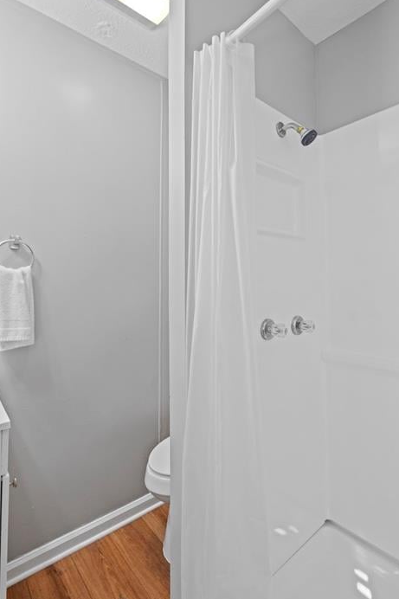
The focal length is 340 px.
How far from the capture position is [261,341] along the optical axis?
50.5 inches

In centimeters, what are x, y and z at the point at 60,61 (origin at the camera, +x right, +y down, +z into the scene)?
(-68, -117, 169)

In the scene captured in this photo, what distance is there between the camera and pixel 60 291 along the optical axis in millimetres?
1681

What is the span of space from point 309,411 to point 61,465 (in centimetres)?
124

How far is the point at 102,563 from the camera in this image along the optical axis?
1.57 meters

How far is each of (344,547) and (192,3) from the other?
221 centimetres

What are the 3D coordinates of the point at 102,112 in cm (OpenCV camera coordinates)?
(-51, -99, 182)

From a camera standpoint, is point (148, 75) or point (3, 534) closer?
point (3, 534)

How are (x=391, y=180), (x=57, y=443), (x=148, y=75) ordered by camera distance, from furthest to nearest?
1. (x=148, y=75)
2. (x=57, y=443)
3. (x=391, y=180)

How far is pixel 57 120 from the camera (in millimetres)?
1669

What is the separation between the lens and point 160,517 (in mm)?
1900

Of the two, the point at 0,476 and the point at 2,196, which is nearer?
the point at 0,476

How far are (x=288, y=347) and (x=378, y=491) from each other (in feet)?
2.43

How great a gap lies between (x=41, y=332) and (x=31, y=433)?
471 millimetres

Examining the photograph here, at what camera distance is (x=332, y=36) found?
1.63 metres

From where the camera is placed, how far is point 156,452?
1.66 m

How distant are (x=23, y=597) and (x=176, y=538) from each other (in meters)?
0.88

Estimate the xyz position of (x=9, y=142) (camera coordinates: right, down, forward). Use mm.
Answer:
(-852, -701, 1532)

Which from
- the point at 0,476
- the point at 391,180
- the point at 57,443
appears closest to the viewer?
the point at 0,476

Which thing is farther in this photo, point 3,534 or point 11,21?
point 11,21

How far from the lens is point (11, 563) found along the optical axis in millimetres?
1484

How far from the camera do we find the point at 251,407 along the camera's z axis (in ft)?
3.13

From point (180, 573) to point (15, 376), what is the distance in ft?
3.44
